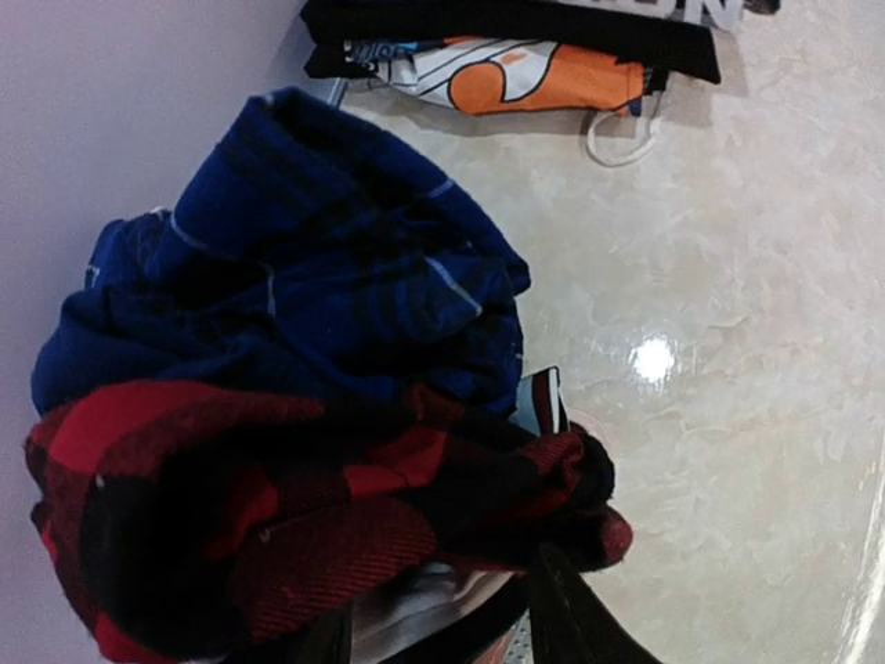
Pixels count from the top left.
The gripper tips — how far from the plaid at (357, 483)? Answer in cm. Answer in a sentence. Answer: Right now, the plaid at (357, 483) is 2.9 cm from the gripper tips.
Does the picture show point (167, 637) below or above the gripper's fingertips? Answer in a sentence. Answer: Point (167, 637) appears below the gripper's fingertips in the picture.
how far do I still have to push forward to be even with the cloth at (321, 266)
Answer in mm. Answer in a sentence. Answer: The forward distance from the fingertips along the approach axis to the cloth at (321, 266) is 77 mm.
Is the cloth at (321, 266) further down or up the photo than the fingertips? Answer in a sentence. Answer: In the photo, the cloth at (321, 266) appears further up.
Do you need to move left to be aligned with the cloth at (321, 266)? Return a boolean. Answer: True
